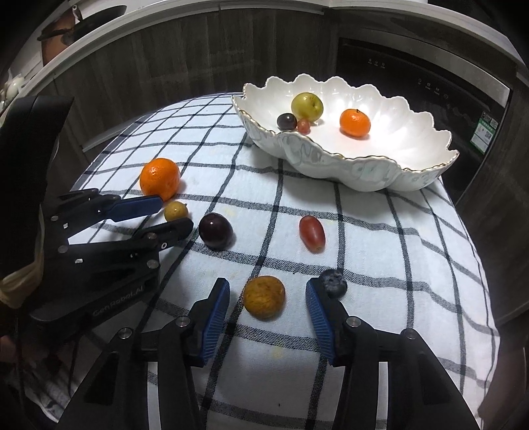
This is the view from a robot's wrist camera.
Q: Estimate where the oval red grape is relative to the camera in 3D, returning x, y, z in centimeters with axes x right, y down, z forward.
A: (3.3, 0.4, 15.2)
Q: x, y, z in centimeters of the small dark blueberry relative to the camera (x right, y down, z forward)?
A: (4.4, 3.5, 12.5)
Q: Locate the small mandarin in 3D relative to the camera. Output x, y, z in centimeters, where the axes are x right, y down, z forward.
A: (12.1, -14.2, 23.3)
